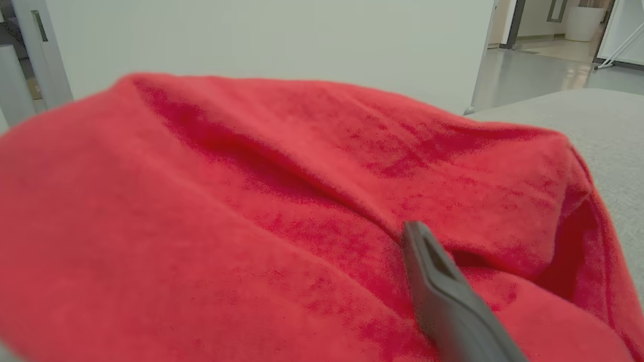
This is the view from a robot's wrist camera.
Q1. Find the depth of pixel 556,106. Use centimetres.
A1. 56.4 cm

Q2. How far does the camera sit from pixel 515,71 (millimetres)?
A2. 2710 mm

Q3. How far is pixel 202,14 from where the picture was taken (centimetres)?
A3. 53.0 cm

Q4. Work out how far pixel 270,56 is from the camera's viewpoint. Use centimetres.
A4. 61.8 cm

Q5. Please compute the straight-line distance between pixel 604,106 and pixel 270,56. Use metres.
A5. 0.553 m

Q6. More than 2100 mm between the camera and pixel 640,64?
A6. Yes

